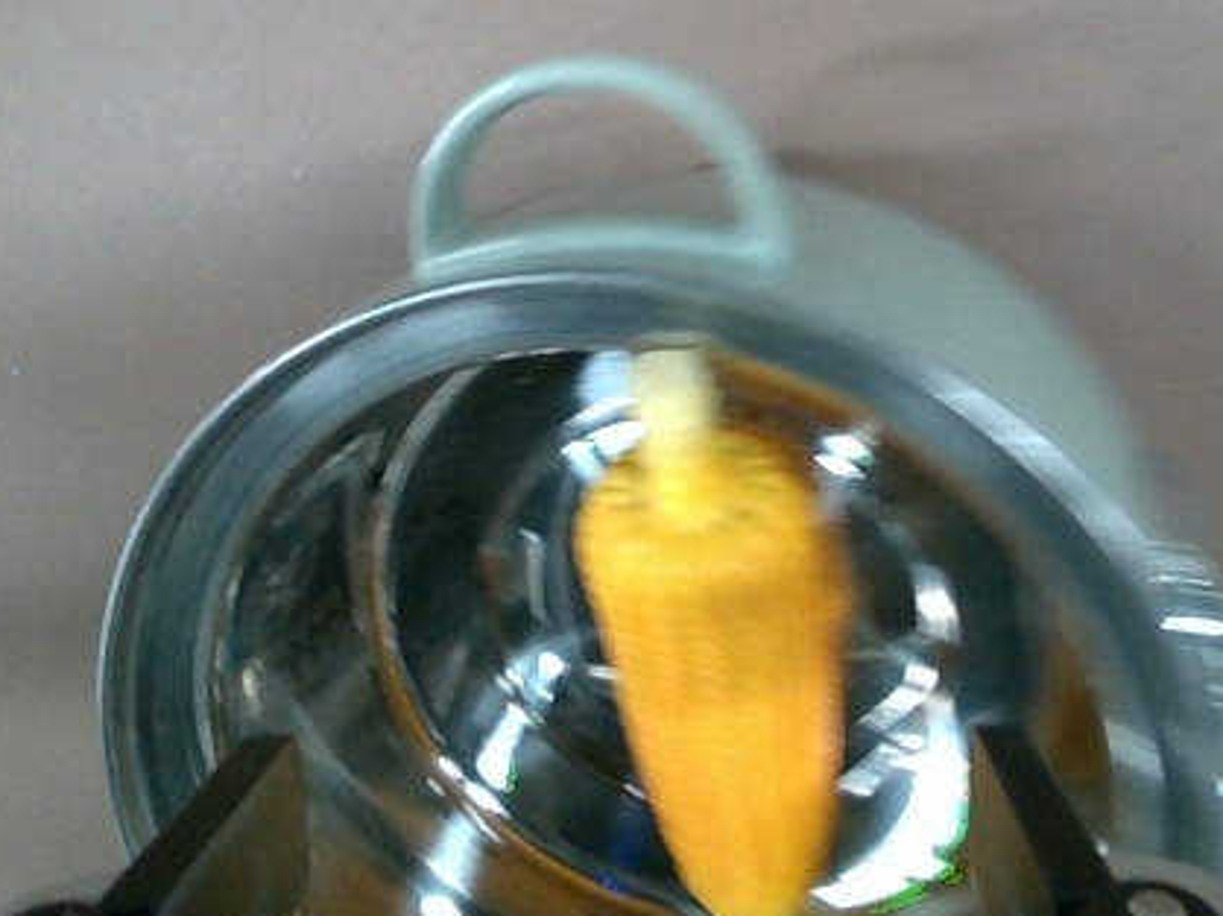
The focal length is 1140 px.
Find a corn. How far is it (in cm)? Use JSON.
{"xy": [715, 569], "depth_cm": 25.1}
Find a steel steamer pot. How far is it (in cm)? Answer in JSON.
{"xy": [349, 569], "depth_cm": 30.5}
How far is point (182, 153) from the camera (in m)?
0.363
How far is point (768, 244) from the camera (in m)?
0.228
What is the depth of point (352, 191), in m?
0.355
